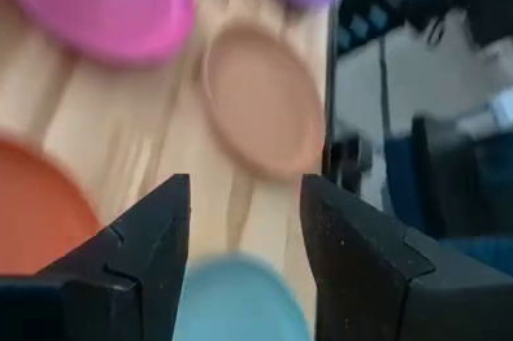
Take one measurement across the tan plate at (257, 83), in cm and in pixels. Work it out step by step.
Physical size ≈ 18.7 cm
Edges: (237, 25), (288, 177)
Size in the image = √((288 − 237)² + (177 − 25)²) = 160 px
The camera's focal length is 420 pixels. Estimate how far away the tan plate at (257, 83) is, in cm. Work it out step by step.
Distance from the camera = focal length × physical size / size in the image = 420 × 18.7 / 160 = 49.1 cm
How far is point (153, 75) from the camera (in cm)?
41.0
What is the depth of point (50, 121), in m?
0.330
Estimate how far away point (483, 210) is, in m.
1.323
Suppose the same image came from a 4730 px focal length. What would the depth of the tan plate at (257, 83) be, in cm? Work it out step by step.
Distance from the camera = focal length × physical size / size in the image = 4730 × 18.7 / 160 = 552.8 cm
